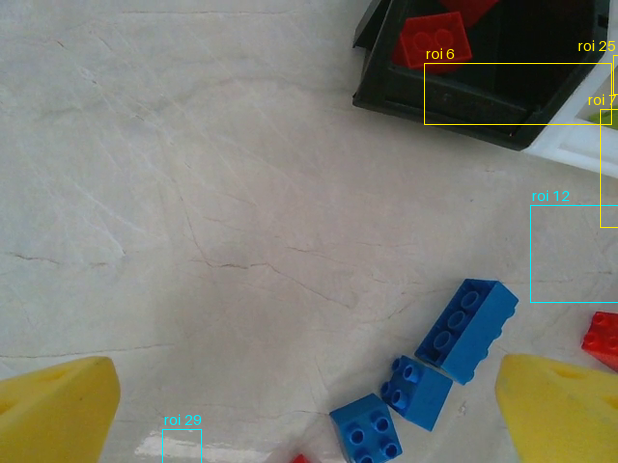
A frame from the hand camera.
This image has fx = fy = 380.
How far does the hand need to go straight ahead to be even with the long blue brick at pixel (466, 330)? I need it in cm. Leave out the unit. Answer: 10.7
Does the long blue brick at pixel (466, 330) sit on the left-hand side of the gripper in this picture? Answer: no
